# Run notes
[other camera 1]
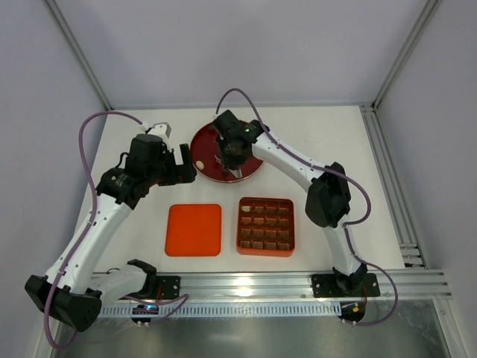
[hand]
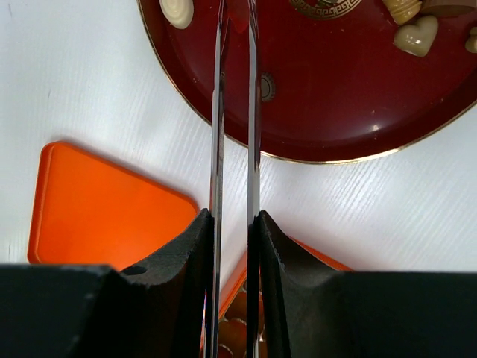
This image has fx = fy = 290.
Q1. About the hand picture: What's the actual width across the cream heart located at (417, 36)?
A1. Around 25mm, I'd say.

